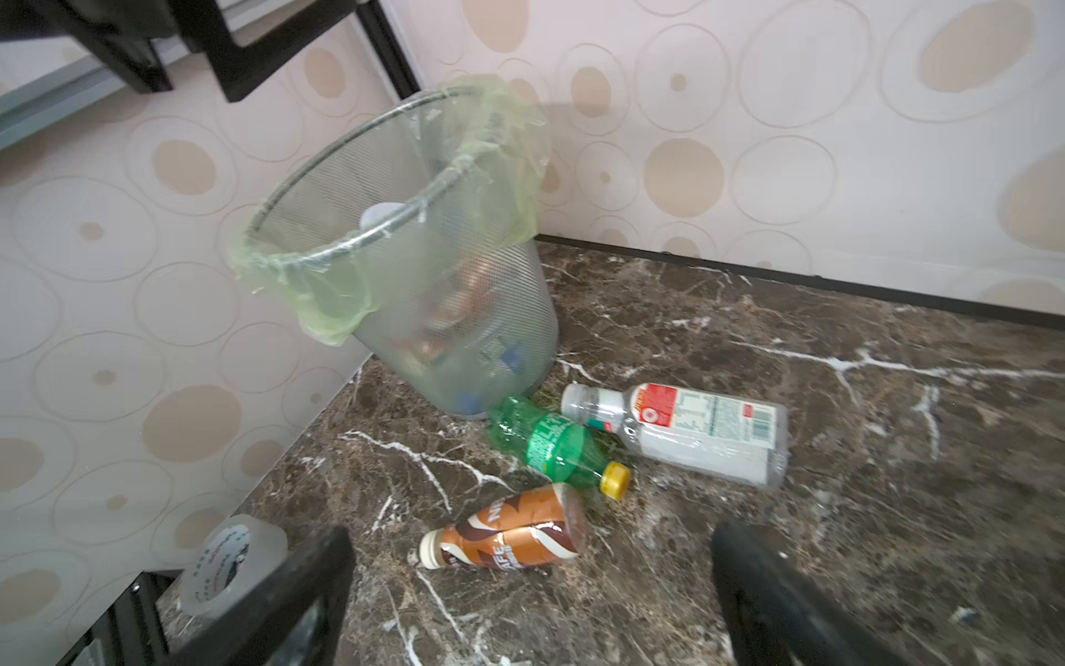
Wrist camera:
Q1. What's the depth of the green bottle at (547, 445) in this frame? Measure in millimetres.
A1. 363 mm

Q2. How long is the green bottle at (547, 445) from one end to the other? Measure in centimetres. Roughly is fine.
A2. 16 cm

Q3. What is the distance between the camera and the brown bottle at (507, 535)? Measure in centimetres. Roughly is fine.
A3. 33 cm

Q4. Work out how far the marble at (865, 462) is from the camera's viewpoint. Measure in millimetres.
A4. 323 mm

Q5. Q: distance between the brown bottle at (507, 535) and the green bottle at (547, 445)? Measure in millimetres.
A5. 82 mm

